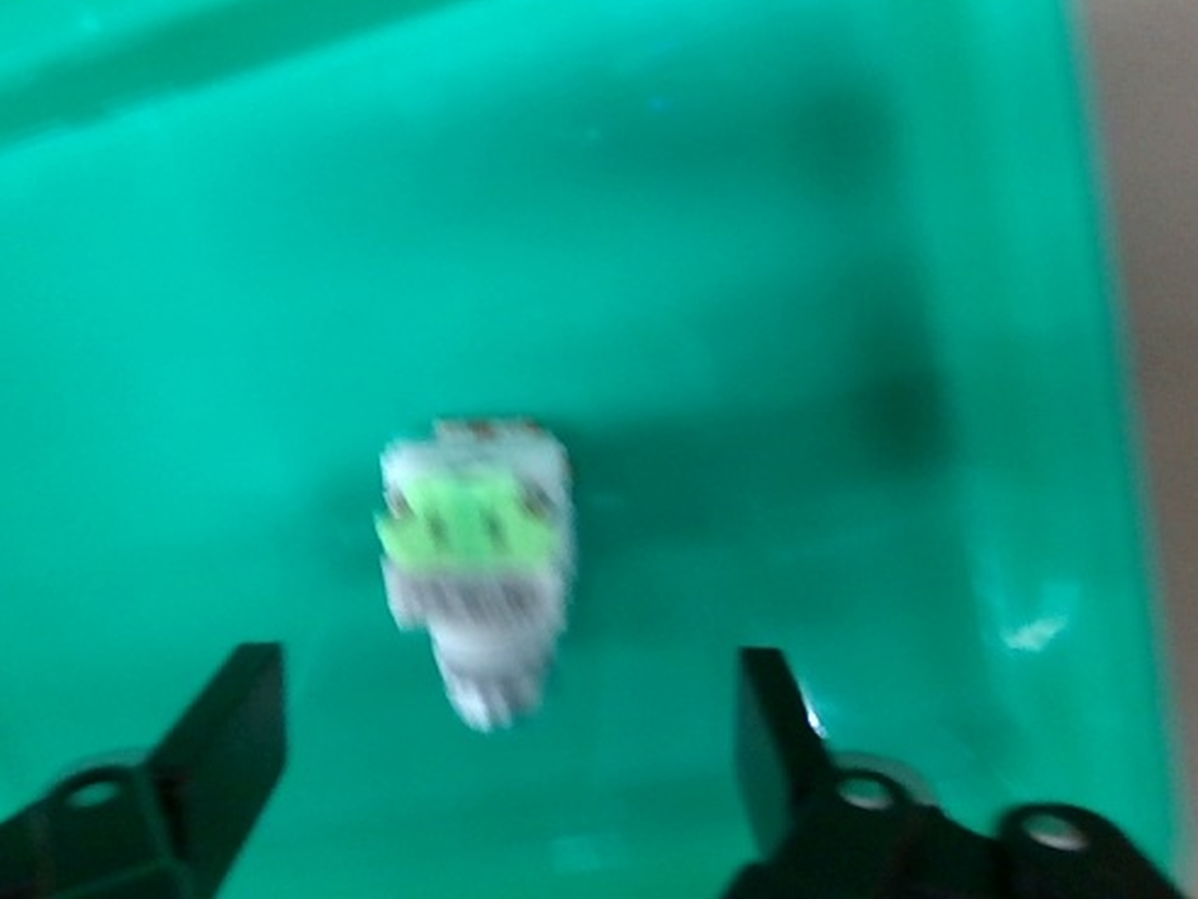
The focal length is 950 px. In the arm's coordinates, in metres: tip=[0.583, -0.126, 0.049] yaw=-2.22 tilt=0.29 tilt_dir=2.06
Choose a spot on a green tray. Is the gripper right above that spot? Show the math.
Green tray: pixel (74, 288)
Spot straight below the gripper: (541, 560)
Error right in the image ~ -0.108 m
Error up in the image ~ 0.052 m
Image right, in the arm's axes = (cos(yaw), sin(yaw)) = (cos(-2.22), sin(-2.22)) = (-0.605, -0.797)
Image up, in the arm's axes = (-sin(yaw), cos(yaw)) = (0.797, -0.605)
Move = error right * image right + error up * image up = -0.108 * (-0.605, -0.797) + 0.052 * (0.797, -0.605) = (0.107, 0.055) m
New position = tip + move = (0.583, -0.126) + (0.107, 0.055) = (0.690, -0.071) m
Distance to move = sqrt(0.107**2 + 0.055**2) = 0.120 m
Lined up (within 0.02 m)? 0.120 >= 0.02, so no
